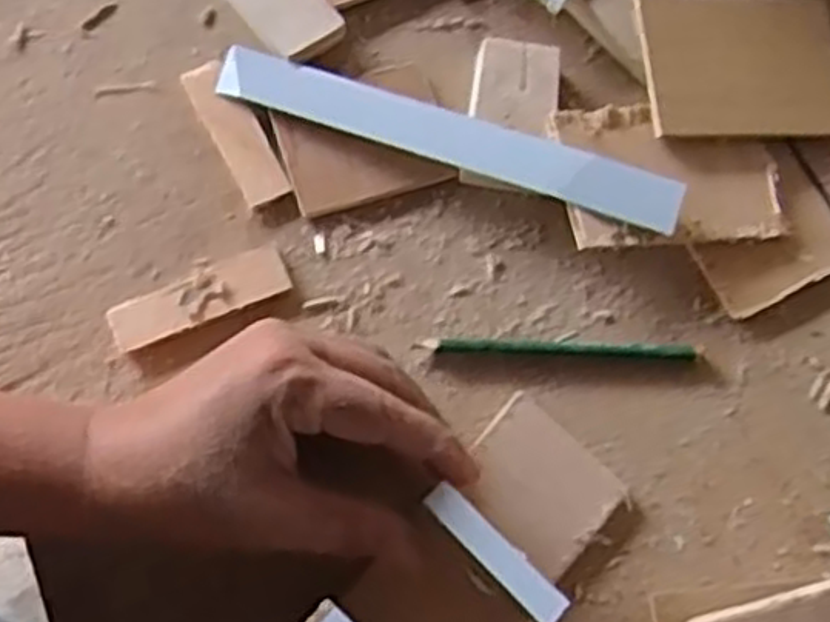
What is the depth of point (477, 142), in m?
0.441
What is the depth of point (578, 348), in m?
0.418
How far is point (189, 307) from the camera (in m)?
0.419
